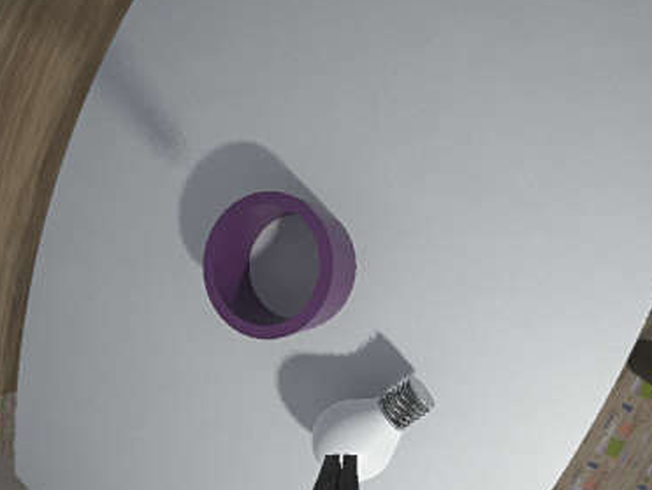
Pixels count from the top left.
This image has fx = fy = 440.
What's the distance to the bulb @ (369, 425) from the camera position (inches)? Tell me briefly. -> Close to 9.6 inches.
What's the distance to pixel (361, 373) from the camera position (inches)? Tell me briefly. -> Close to 11.5 inches.
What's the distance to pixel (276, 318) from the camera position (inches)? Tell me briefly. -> Close to 12.0 inches.
